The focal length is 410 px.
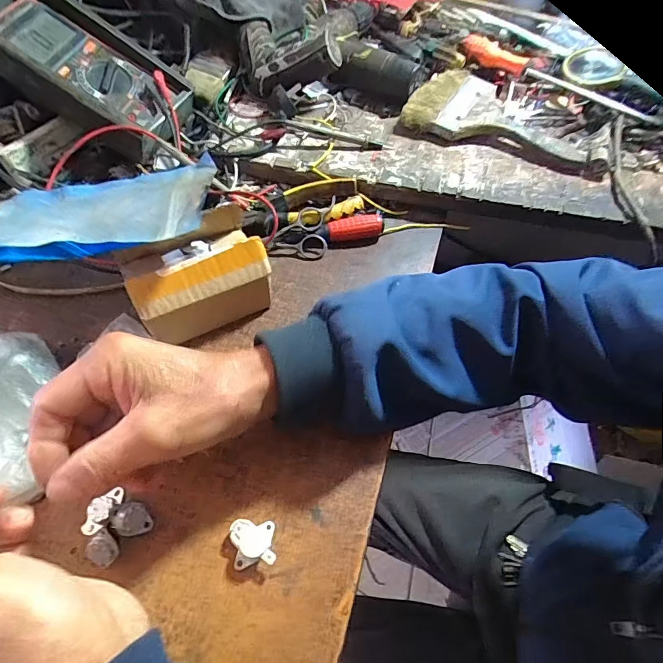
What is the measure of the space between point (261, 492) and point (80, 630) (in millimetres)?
138

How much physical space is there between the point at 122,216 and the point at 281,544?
28.4cm

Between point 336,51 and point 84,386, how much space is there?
1.617 ft

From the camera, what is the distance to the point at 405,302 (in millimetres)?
295

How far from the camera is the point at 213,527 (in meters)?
0.274

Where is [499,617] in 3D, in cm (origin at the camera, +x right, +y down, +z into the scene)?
(19.6, 33.3, 47.4)

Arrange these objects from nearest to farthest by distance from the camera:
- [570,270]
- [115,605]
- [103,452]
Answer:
[115,605] < [103,452] < [570,270]

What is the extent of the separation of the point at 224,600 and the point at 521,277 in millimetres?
305

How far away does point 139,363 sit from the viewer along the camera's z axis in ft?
0.731

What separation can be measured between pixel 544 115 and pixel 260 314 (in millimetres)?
445

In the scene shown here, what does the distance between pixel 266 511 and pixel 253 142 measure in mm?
414

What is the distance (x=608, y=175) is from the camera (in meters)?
0.444

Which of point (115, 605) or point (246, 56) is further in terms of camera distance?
point (246, 56)

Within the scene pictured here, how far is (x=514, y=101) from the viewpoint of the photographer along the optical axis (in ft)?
1.721

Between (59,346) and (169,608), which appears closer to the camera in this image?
(169,608)

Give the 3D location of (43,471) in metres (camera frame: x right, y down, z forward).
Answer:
(-0.153, 0.074, 0.217)

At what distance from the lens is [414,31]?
0.686m

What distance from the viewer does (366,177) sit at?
456mm

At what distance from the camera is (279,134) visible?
0.475 meters

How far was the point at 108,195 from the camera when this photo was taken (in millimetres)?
376

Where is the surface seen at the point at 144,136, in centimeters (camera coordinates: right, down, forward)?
(-20.1, -20.9, 43.8)

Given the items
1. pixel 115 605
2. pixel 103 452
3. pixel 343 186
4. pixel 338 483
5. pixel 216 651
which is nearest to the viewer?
pixel 115 605

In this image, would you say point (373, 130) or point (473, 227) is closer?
point (473, 227)
